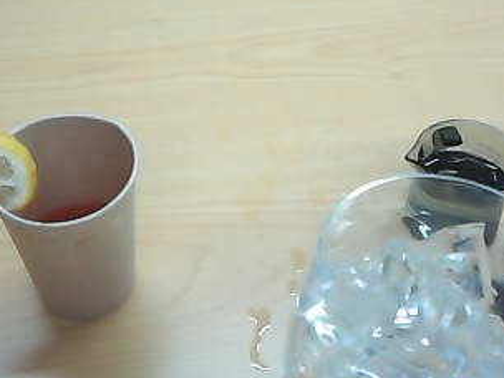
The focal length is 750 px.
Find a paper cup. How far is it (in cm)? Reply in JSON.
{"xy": [73, 236], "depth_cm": 34.3}
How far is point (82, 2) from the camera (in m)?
0.627
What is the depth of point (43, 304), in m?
0.407
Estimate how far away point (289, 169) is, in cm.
49.0
